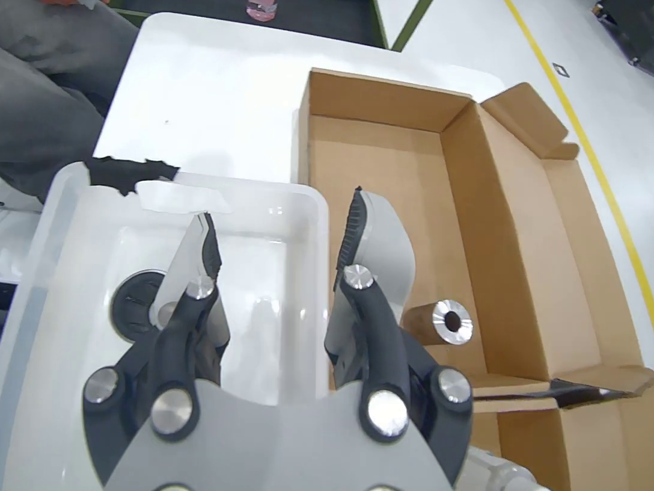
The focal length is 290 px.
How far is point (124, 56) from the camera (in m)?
0.53
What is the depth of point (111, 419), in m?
0.06
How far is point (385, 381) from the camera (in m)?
0.06
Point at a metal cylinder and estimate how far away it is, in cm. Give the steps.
Position in the image: (442, 321)
Edge pixels: (437, 301), (438, 344)
Size in pixels = sqrt((438 - 437)^2 + (344 - 301)^2) = 43 px
Actual size: about 3.7 cm
Distance from the camera = focal length * actual size / size in pixels = 290 * 3.7 / 43 = 25.0 cm
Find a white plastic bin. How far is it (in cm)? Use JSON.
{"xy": [33, 484], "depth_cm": 19.9}
